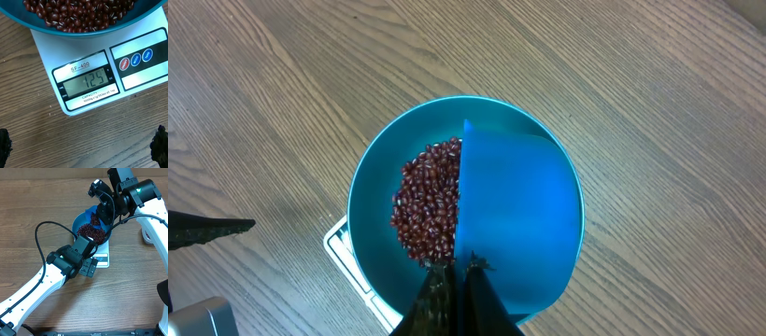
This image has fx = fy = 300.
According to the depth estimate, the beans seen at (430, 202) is 27 centimetres from the camera.
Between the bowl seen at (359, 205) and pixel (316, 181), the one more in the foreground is the bowl seen at (359, 205).
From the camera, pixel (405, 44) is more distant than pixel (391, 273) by 10 centimetres.
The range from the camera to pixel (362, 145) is 33 centimetres.
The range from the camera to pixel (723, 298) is 28 centimetres.
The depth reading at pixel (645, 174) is 30 centimetres.
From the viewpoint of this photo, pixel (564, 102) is 32 centimetres away.
